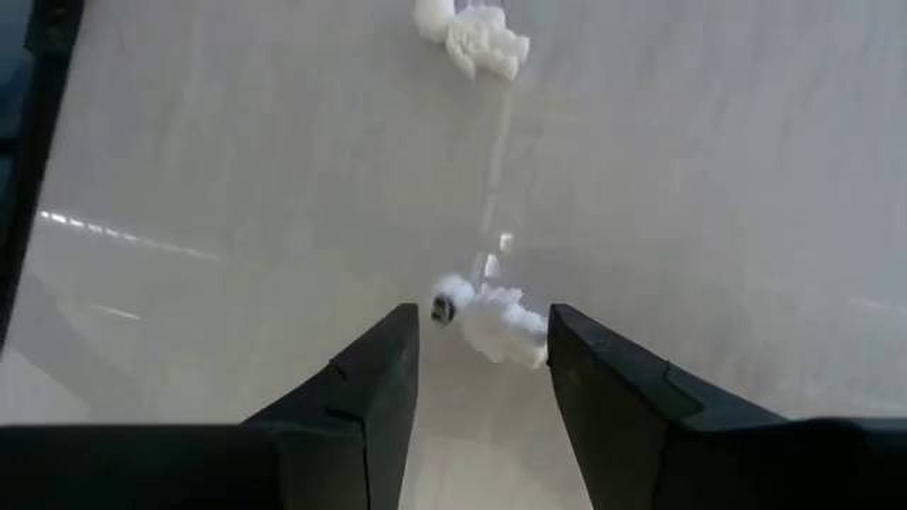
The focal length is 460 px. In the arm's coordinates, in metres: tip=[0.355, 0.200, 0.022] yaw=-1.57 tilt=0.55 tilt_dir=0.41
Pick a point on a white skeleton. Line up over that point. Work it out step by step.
White skeleton: at (488, 315)
Where the gripper would land: (500, 330)
Gap right in the picture: about -0.003 m
Gap up in the picture: about 0.004 m
Picture right, in the arm's axes = (cos(yaw), sin(yaw)) = (cos(-1.57), sin(-1.57)) = (0.001, -1.000)
Picture up, in the arm's axes = (-sin(yaw), cos(yaw)) = (1.000, 0.001)
Move = gap right * picture right + gap up * picture up = -0.003 * (0.001, -1.000) + 0.004 * (1.000, 0.001) = (0.004, 0.003) m
New position = tip + move = (0.355, 0.200) + (0.004, 0.003) = (0.359, 0.203) m
Length of the move = sqrt(0.004^2 + 0.003^2) = 0.005 m
Lined up before the move (within 0.02 m)? 0.005 < 0.02, so yes
